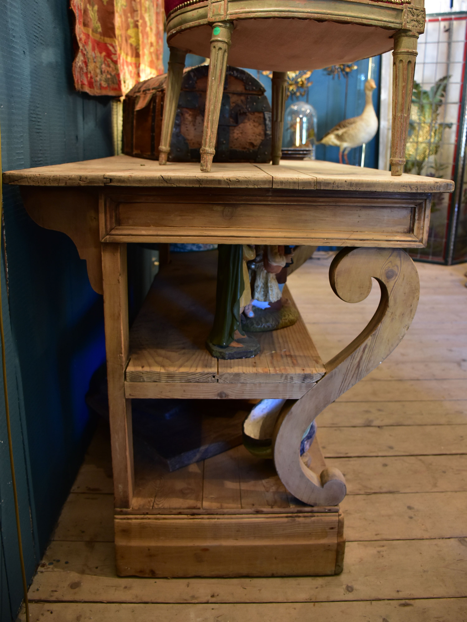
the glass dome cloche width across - 0.6 feet
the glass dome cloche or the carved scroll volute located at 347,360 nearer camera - the carved scroll volute
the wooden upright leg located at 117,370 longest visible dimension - 1.8 feet
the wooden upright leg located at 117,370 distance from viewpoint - 5.4 feet
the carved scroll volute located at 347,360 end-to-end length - 1.9 feet
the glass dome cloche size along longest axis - 1.1 feet
